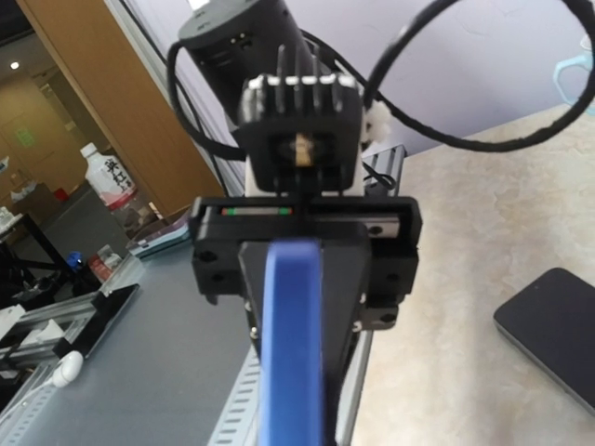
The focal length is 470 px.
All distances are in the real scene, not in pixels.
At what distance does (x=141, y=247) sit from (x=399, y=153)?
478 millimetres

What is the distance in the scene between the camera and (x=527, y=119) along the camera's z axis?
58.4cm

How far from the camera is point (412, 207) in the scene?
0.646 ft

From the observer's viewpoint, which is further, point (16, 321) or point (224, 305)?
point (16, 321)

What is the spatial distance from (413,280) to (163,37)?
64.4 centimetres

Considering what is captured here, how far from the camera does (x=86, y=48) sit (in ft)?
4.610

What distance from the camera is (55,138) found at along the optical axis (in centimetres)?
536.2

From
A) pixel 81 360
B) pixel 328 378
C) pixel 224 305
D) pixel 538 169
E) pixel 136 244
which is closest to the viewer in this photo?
pixel 328 378

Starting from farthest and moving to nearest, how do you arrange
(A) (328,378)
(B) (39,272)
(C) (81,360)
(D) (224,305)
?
(B) (39,272) → (C) (81,360) → (D) (224,305) → (A) (328,378)

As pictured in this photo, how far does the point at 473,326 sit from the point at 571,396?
0.334 ft

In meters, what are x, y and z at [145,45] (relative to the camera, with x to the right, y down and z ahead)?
(-0.231, -0.280, 0.699)

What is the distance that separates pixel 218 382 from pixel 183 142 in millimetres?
1191

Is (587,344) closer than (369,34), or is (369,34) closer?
(587,344)

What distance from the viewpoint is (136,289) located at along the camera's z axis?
2.456 feet

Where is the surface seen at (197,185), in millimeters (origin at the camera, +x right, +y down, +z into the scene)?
(-325, -130, 1599)

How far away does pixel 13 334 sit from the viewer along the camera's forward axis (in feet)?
2.893

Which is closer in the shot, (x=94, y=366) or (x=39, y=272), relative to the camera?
(x=94, y=366)

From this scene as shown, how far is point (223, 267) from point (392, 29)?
1.771ft

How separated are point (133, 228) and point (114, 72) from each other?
735 mm

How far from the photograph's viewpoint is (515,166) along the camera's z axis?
508 millimetres

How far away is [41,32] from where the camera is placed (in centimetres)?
138.5

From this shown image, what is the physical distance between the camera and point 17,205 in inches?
203.88

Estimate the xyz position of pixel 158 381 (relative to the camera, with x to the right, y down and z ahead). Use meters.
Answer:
(-0.150, 0.177, 0.504)
